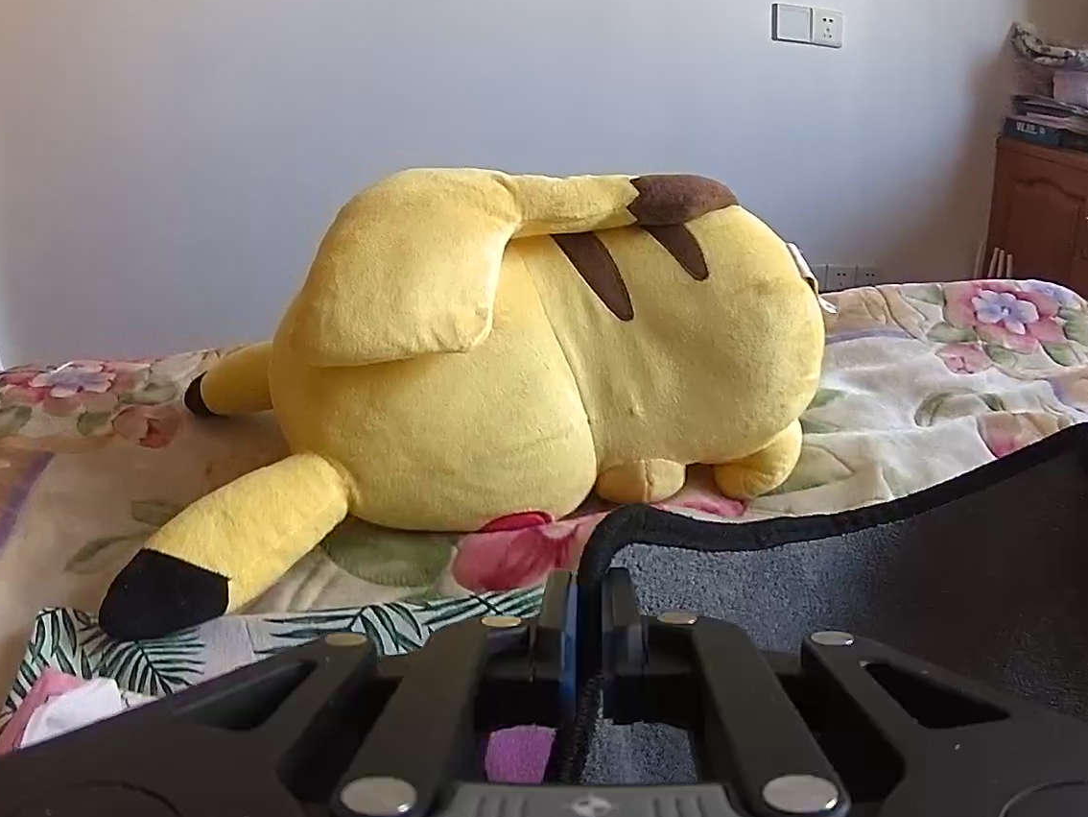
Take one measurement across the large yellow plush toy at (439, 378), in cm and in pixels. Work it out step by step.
Physical size ~ 22.1 cm
Opposite edges: (392, 175), (475, 529)
Size in pixels = sqrt((475 - 392)**2 + (529 - 175)**2) = 364 px
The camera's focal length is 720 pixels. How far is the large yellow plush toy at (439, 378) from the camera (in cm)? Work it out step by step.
Distance from the camera = focal length * physical size / size in pixels = 720 * 22.1 / 364 = 43.7 cm
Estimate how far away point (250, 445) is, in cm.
51.7
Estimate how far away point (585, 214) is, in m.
0.434
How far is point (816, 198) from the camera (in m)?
1.480
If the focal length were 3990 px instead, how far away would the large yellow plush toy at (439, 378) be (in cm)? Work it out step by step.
Distance from the camera = focal length * physical size / size in pixels = 3990 * 22.1 / 364 = 242.2 cm
